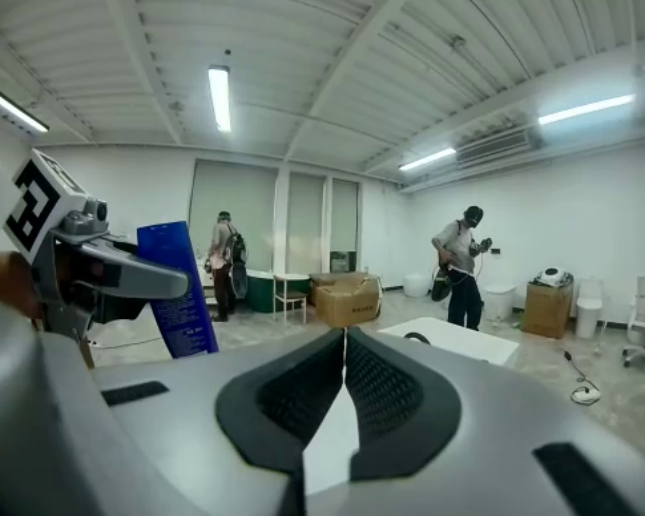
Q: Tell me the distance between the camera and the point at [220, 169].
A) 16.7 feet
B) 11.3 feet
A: B
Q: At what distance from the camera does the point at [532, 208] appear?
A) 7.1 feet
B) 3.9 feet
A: A
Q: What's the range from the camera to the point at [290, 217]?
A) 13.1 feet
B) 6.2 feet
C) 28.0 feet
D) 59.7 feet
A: A
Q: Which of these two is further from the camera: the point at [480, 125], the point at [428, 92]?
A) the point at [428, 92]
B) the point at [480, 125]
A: B
